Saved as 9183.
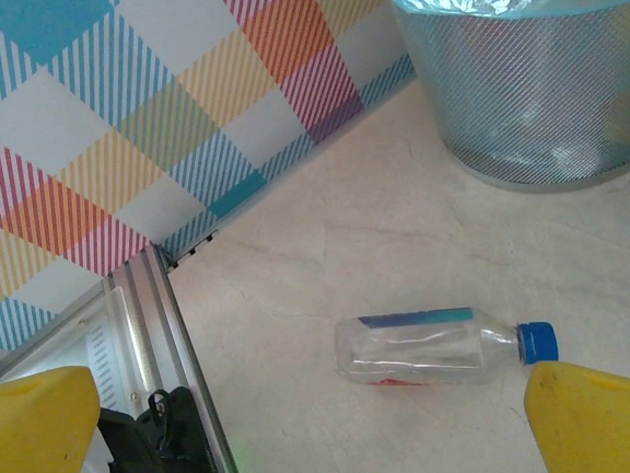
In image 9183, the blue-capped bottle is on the right.
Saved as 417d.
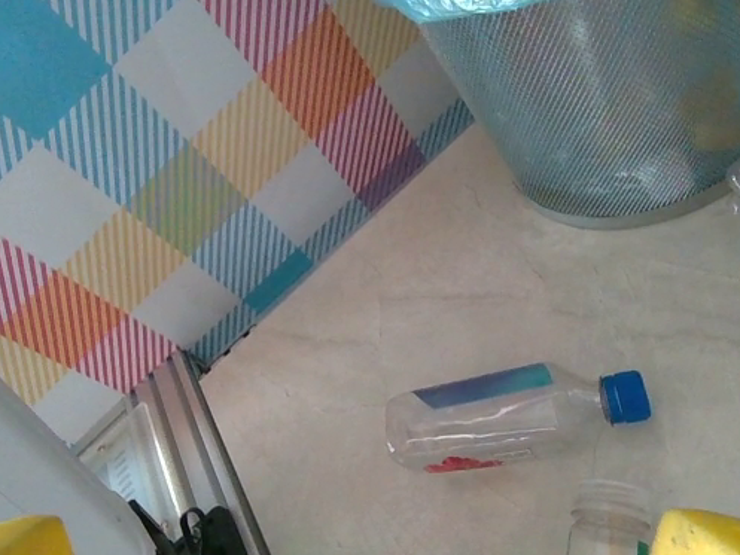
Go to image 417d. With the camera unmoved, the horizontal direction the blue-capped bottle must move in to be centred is left.
